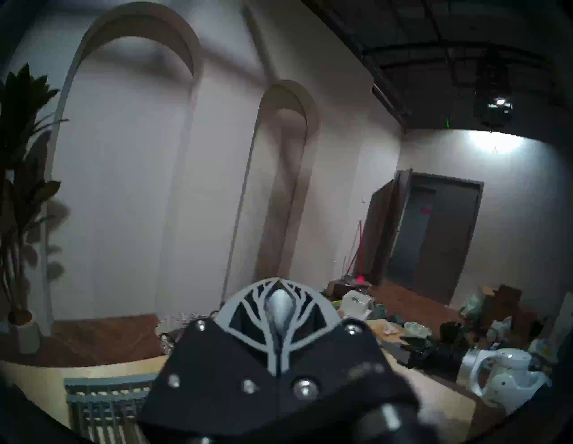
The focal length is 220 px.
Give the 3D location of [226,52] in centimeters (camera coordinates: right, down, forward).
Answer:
(-39.4, -121.0, 142.1)

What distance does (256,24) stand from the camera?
4.915ft

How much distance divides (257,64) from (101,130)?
4.042ft

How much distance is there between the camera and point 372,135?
3333 millimetres

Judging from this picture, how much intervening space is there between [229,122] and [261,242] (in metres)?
1.214

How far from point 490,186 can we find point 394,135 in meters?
1.877

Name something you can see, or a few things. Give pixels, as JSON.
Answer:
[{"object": "grey handle", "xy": [280, 305]}]

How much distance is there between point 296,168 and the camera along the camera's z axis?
238.7cm

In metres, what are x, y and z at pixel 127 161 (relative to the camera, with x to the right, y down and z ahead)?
(-1.031, -0.396, 1.344)

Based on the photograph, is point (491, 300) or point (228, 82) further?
point (491, 300)

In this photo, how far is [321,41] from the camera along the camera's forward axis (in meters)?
1.976

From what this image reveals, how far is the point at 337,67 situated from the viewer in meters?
2.211

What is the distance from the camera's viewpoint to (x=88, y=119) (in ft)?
3.678

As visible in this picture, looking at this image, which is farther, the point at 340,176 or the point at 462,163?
the point at 462,163

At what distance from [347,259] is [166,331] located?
10.070 ft

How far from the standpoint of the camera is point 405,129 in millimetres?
4065

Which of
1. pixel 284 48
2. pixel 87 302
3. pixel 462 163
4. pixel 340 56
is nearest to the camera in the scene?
pixel 87 302

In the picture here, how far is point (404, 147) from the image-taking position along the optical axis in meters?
4.046
